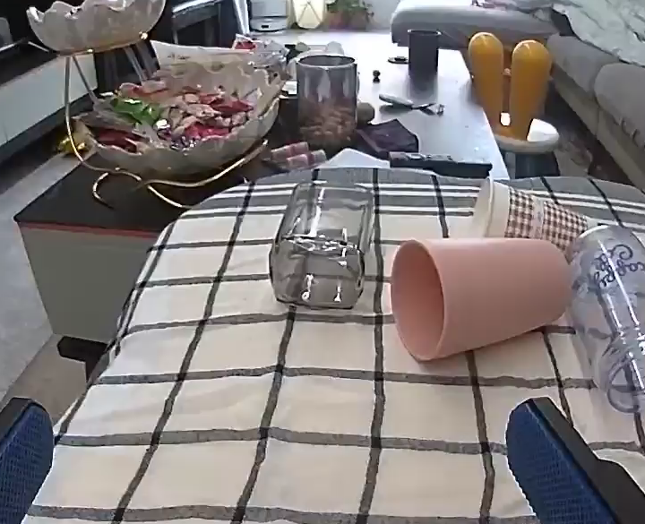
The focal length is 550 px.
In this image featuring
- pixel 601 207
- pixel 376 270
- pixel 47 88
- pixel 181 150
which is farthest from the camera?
pixel 47 88

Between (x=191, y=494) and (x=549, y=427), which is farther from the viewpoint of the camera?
(x=191, y=494)

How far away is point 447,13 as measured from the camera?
2350 millimetres

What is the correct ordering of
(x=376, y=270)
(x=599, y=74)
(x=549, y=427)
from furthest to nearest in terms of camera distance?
(x=599, y=74)
(x=376, y=270)
(x=549, y=427)

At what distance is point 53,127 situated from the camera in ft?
6.58

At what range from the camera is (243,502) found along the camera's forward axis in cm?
25.3

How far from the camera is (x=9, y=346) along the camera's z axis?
3.501 feet

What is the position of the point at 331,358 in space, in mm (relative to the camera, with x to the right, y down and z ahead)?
(6, 61, 343)

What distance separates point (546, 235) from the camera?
1.247ft

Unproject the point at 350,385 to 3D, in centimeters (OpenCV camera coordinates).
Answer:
(1.7, 7.4, 32.4)

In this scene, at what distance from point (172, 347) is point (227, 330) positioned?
39 millimetres

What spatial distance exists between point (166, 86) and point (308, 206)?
550 mm

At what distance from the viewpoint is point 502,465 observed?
0.27 m

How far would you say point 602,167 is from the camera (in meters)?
1.81

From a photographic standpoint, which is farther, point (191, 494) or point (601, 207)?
point (601, 207)

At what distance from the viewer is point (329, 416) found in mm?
303

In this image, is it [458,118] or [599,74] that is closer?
[458,118]

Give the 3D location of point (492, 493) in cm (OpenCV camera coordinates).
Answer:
(8.8, 11.8, 25.5)

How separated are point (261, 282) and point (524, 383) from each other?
20.3 cm

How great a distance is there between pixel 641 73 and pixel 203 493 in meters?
1.70

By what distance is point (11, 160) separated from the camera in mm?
1964

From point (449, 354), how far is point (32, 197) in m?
1.78

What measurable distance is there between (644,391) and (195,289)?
317 mm
